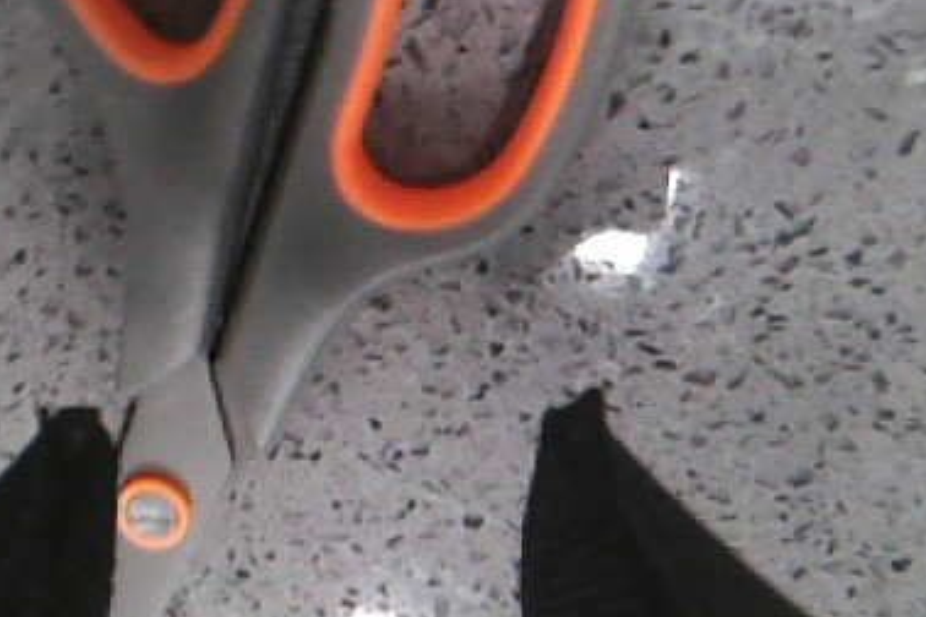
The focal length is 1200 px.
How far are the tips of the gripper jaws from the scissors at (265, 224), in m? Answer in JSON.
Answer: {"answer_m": 0.045}
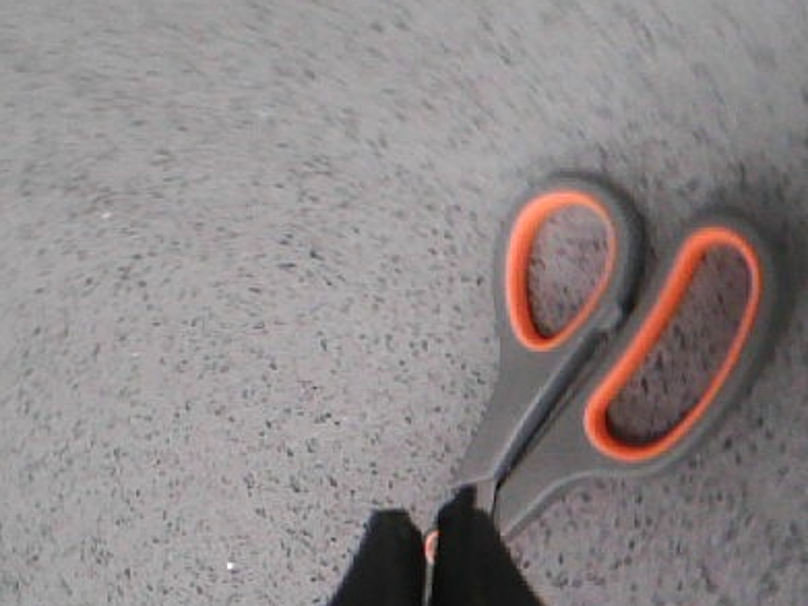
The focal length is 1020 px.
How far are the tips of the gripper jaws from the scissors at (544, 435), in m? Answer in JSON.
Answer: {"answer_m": 0.156}
